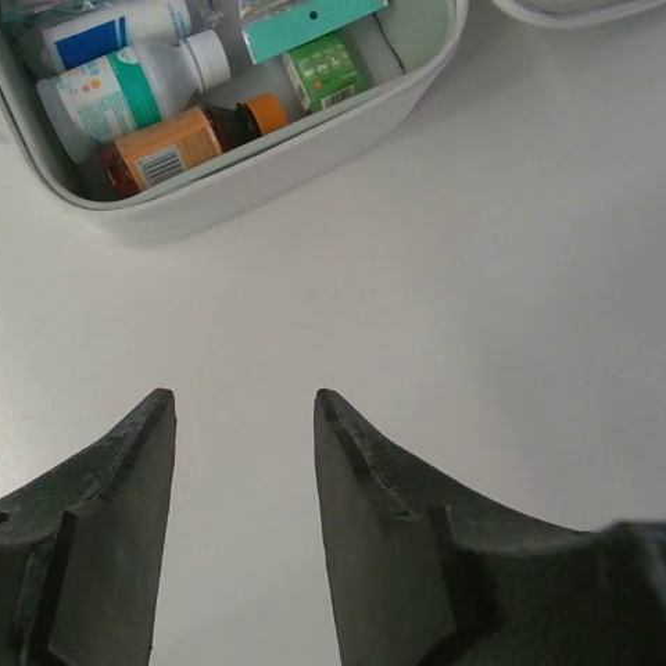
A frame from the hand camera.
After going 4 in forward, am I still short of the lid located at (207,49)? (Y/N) Y
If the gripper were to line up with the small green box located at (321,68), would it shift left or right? right
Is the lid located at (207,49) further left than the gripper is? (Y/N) Y
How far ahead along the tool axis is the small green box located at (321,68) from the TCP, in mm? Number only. 243
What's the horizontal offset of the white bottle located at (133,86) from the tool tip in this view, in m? left: 0.057
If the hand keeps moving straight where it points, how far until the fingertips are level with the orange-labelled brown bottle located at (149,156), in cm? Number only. 18.0
